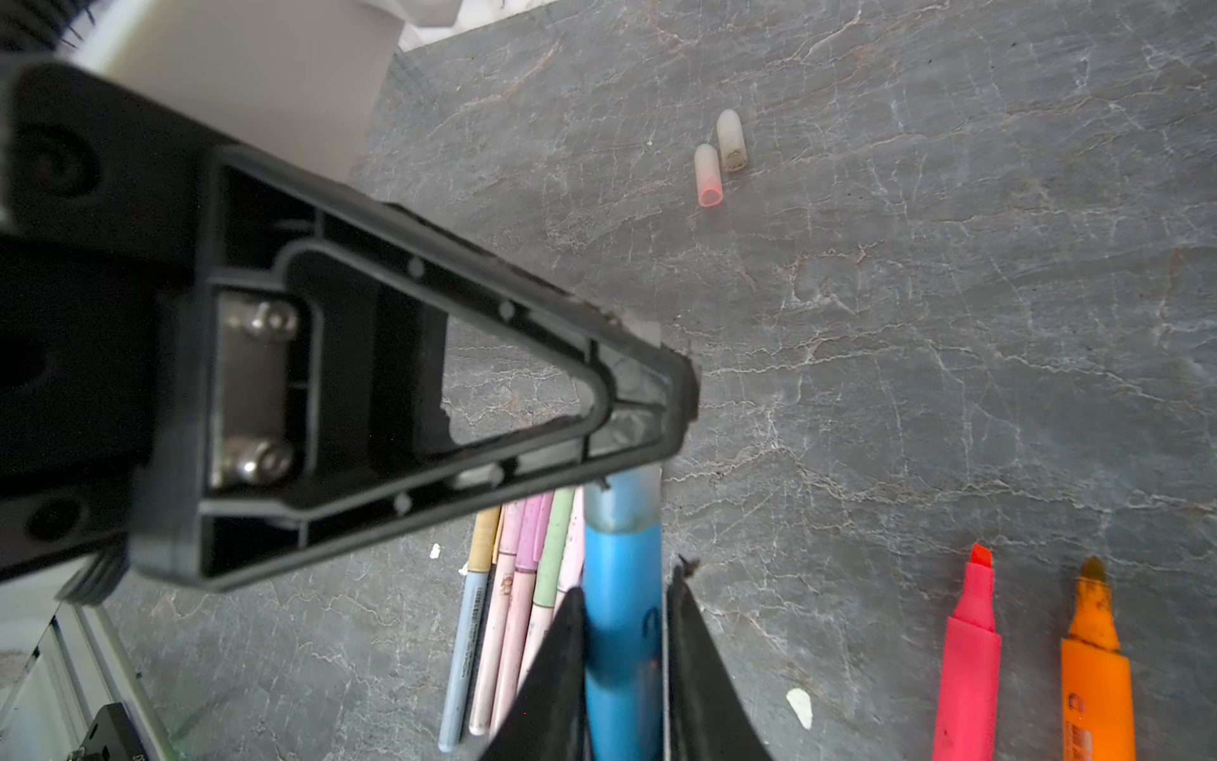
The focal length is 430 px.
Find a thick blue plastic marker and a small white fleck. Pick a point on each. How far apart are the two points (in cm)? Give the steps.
Thick blue plastic marker: at (624, 555), depth ~ 8.0 cm
Small white fleck: at (800, 709), depth ~ 17.0 cm
Difference across the image ~ 11.7 cm
Depth difference = 17.0 - 8.0 = 9.0 cm
Distance = sqrt(difference across the image**2 + depth difference**2) = sqrt(11.7**2 + 9.0**2) = 14.8 cm
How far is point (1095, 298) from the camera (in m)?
0.17
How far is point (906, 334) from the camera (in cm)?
20.0
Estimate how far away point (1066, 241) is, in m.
0.18
